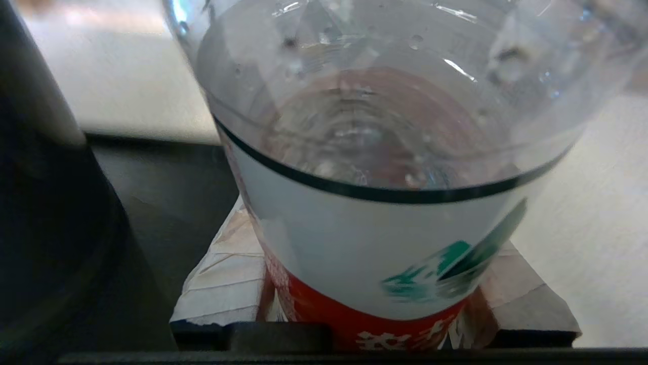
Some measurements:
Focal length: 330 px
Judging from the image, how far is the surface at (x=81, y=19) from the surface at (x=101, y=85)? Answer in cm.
10.2 centimeters
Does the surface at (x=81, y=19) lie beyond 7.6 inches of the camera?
yes
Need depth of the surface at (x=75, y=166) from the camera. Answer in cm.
15.0 centimeters
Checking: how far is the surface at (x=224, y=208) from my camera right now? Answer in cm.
20.2 centimeters
